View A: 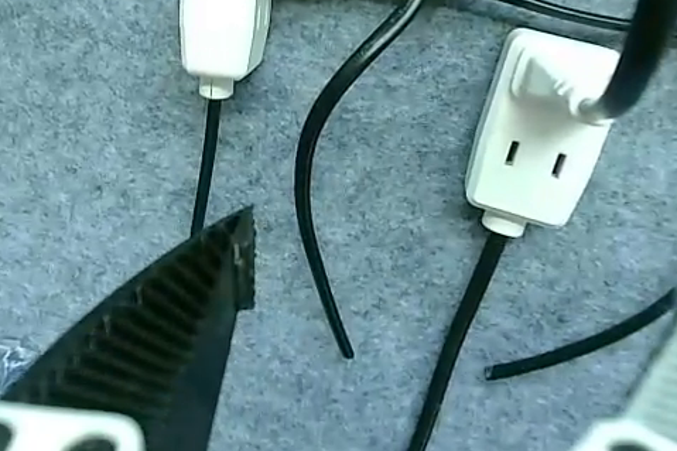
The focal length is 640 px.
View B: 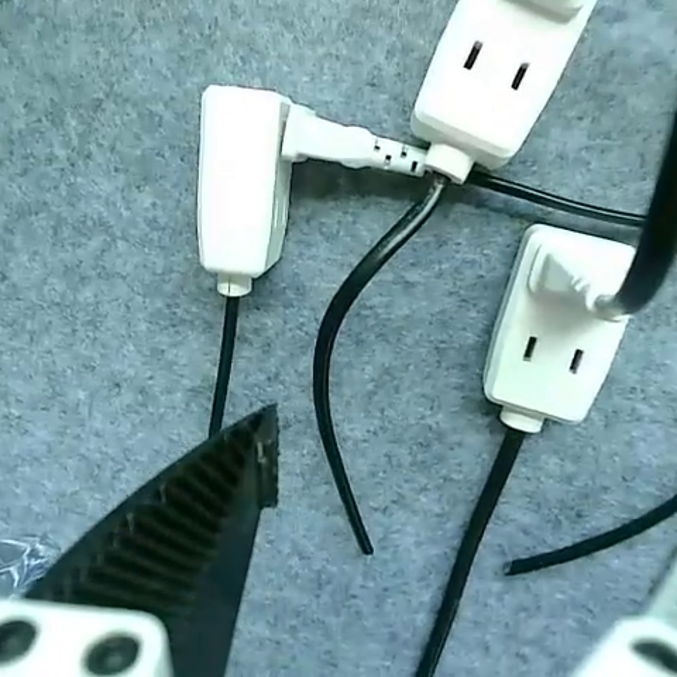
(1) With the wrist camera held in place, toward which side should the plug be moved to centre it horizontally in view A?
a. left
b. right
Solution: a.
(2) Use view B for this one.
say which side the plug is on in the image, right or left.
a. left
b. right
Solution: b.
